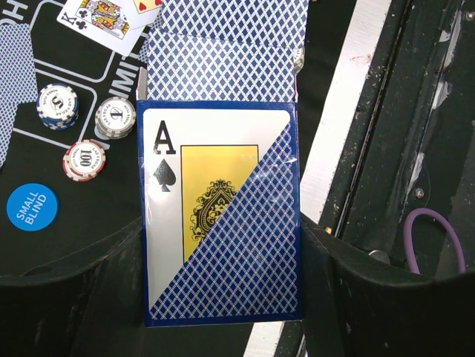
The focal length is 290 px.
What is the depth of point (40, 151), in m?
0.31
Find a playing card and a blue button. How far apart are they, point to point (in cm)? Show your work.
Playing card: pixel (101, 20), depth: about 32.4 cm
Blue button: pixel (32, 204), depth: about 30.3 cm
Difference across the image: about 21.5 cm
Depth difference = 32.4 - 30.3 = 2.1 cm
Straight-line distance = sqrt(difference across the image^2 + depth difference^2) = sqrt(21.5^2 + 2.1^2) = 21.6 cm
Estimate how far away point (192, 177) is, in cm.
11.4
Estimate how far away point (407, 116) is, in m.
0.36
